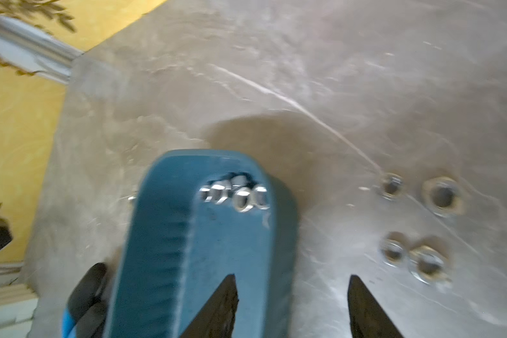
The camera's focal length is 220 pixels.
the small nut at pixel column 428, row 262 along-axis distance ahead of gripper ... 46 millimeters
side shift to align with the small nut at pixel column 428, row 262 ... 100 millimeters to the right
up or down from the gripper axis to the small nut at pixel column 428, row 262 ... down
